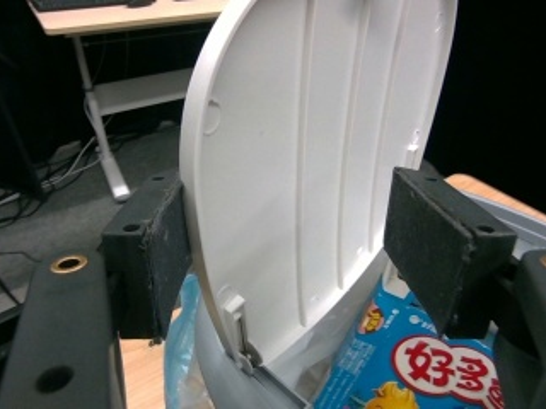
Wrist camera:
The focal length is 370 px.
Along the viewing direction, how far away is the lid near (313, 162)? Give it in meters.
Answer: Somewhere near 0.138 m.
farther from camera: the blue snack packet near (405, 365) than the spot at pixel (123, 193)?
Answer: No
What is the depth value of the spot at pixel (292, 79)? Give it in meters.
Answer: 0.102 m.
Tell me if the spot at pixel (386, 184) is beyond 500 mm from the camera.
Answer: No
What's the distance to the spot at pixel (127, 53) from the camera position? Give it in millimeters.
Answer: It's roughly 1765 mm from the lens.
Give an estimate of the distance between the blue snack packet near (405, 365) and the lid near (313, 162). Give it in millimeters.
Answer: Just about 178 mm.
